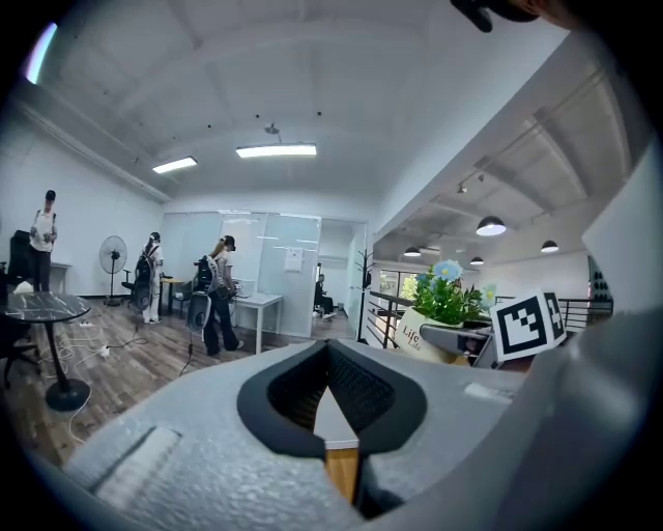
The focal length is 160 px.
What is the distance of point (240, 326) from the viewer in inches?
115.22

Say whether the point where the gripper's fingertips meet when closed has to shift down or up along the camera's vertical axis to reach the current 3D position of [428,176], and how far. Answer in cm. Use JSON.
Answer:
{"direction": "up", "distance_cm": 93.5}

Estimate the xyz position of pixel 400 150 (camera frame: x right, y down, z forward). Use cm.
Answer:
(114.5, -179.7, 207.0)

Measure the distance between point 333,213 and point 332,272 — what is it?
3.632m

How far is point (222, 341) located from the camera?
209.2 cm

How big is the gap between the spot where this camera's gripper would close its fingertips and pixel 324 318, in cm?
468.3

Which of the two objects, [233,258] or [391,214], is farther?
[233,258]

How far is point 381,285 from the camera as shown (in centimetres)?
663.3

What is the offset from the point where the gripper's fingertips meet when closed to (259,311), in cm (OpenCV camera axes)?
(-94.1, 60.4, 184.9)

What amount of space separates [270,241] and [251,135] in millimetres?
2176

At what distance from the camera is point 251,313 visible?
2.971 meters

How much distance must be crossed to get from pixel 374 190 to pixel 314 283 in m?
2.400

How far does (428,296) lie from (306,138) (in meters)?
3.369

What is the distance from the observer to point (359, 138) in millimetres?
2400

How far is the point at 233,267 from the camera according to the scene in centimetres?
301.9

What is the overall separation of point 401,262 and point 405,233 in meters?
1.230

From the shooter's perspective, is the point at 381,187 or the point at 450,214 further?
the point at 450,214

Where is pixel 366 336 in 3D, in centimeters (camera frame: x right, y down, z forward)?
(75.0, 148.5, 293.8)

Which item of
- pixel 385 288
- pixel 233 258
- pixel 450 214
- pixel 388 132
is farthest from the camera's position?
pixel 385 288

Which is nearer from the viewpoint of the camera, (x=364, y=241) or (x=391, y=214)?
(x=391, y=214)

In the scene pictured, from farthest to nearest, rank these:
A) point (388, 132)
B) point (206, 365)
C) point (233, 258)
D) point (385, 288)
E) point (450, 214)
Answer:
1. point (385, 288)
2. point (450, 214)
3. point (233, 258)
4. point (388, 132)
5. point (206, 365)

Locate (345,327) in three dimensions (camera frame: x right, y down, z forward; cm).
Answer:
(42.9, 166.6, 386.8)

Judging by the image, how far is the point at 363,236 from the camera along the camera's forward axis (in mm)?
3237

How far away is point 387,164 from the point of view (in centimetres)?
265.3

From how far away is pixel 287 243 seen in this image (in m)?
3.095

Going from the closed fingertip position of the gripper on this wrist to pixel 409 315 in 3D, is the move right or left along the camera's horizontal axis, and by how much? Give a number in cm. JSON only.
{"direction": "right", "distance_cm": 13.4}

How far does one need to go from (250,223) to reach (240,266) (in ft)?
3.067
